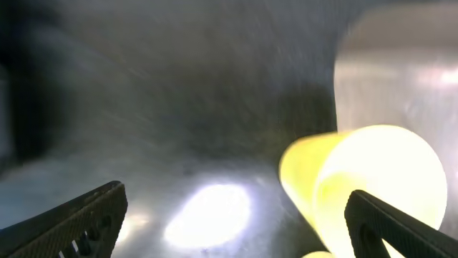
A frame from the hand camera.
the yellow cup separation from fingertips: 0.097 metres
